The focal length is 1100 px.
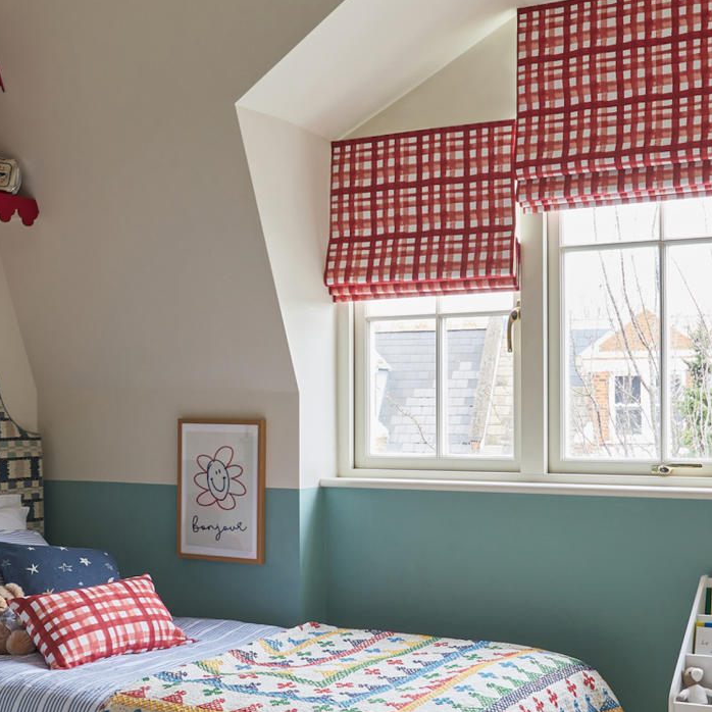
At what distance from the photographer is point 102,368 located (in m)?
3.96

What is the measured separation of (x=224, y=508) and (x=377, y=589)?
0.59 meters

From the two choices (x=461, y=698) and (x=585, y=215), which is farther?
(x=585, y=215)

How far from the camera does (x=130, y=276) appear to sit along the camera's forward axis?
3.71m

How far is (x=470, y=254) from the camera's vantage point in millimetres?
3486

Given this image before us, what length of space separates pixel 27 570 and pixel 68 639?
0.41 meters

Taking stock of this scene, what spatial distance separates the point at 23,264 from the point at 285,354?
3.46 feet

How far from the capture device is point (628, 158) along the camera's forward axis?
319cm

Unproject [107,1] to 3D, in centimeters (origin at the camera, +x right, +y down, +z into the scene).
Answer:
(-73, -104, 335)

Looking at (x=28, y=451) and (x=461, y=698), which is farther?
(x=28, y=451)

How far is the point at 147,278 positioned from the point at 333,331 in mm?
642

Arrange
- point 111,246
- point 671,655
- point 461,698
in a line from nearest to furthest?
1. point 461,698
2. point 671,655
3. point 111,246

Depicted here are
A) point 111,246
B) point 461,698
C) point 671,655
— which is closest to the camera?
point 461,698

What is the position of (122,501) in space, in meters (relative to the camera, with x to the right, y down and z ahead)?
(-0.84, 0.52, 3.94)

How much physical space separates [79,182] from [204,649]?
5.14 feet

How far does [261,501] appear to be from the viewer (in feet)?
11.9

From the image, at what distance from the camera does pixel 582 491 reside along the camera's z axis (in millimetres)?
3231

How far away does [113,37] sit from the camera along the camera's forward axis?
11.1ft

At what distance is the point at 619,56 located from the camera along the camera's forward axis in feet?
10.6

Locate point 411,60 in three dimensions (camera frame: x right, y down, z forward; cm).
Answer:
(17, -92, 350)

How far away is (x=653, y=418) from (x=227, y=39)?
1667 millimetres

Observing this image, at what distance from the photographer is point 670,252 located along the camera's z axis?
129 inches
